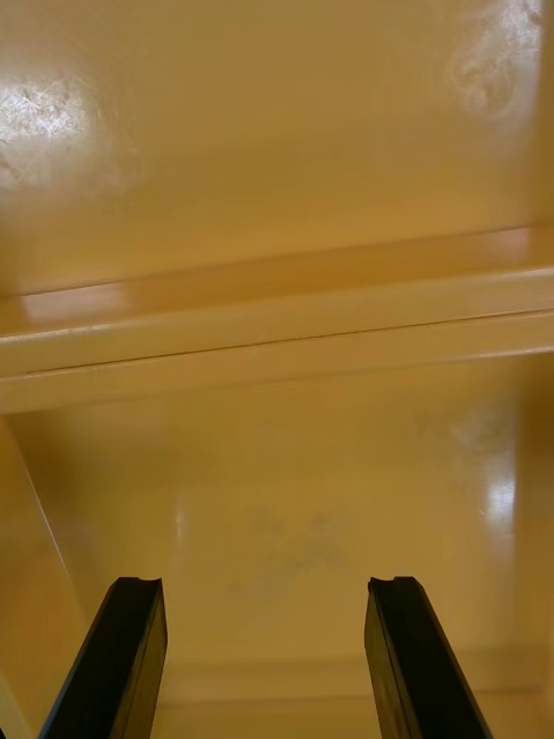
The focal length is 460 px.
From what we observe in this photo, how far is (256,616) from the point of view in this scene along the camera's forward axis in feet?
0.962

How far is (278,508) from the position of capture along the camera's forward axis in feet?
0.860

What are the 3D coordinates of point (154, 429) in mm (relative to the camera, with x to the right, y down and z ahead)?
(-66, 33, 245)

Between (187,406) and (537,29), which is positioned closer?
(537,29)

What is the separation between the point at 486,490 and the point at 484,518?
0.019 metres

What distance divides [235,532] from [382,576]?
94 millimetres

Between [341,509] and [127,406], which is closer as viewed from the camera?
[127,406]

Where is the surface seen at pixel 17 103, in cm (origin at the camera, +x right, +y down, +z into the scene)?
(-11.0, -11.3, 19.0)

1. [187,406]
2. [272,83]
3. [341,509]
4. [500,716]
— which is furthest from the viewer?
[500,716]

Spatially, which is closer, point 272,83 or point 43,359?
point 43,359

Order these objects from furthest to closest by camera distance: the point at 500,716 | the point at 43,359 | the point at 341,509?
the point at 500,716 → the point at 341,509 → the point at 43,359

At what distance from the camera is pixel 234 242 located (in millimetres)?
209

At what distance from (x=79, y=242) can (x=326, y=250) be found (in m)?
0.115

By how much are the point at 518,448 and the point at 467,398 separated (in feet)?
0.140

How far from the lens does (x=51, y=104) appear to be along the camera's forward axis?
0.622 feet

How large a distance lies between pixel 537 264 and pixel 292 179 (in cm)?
10.4

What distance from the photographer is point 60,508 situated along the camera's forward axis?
266 mm

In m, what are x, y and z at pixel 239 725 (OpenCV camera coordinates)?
(-0.026, 0.250, 0.315)

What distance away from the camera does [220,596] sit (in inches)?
11.32

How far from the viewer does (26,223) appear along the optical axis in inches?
8.18

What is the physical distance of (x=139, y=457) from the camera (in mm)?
252

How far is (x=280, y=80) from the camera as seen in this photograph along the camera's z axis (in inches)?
7.29

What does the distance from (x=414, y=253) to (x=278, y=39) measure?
101 millimetres
